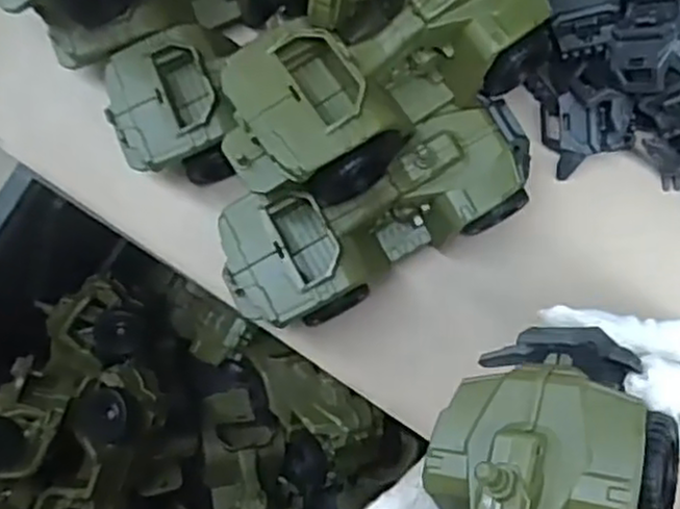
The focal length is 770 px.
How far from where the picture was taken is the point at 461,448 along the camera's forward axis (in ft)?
0.921

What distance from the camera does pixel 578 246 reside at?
476mm

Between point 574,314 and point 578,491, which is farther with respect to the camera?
point 574,314

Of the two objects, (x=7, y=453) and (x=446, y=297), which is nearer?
(x=446, y=297)

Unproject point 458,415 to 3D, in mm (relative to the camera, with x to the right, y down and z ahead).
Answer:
(46, 62, 291)

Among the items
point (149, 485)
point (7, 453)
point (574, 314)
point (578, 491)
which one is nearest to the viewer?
point (578, 491)

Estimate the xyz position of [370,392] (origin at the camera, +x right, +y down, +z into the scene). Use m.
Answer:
(0.020, 0.089, 0.488)

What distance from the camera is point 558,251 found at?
0.477 meters

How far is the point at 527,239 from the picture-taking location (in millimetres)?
479

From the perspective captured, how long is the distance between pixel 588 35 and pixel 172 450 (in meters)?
0.500

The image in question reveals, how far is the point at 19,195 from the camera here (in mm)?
615

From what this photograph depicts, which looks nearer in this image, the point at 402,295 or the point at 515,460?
the point at 515,460

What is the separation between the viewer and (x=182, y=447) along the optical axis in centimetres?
71.0

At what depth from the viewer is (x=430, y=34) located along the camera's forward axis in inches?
15.81

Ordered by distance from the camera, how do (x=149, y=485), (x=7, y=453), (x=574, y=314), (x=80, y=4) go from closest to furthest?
(x=574, y=314)
(x=80, y=4)
(x=7, y=453)
(x=149, y=485)

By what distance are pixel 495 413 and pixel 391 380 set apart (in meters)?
0.211

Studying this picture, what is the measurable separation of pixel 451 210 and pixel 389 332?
4.12 inches

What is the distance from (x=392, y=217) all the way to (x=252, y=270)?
0.089 meters

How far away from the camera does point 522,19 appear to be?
39.6 centimetres

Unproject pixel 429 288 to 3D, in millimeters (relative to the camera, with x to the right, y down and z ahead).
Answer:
(58, 22, 491)

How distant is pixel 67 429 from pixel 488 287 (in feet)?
1.220

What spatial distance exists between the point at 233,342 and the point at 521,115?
1.218 ft

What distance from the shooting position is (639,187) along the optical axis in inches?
18.62
